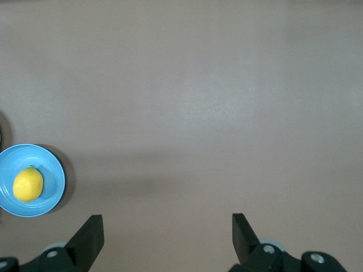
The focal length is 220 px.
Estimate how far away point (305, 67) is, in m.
0.603
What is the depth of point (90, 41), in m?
0.589
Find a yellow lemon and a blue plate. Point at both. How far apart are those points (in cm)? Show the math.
Yellow lemon: pixel (28, 184), depth: about 54.1 cm
Blue plate: pixel (52, 173), depth: about 59.4 cm
Gap in the image plane: about 3.7 cm
Depth gap = 59.4 - 54.1 = 5.3 cm
Straight-line distance = sqrt(gap in the image plane^2 + depth gap^2) = sqrt(3.7^2 + 5.3^2) = 6.5 cm
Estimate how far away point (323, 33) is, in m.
0.600
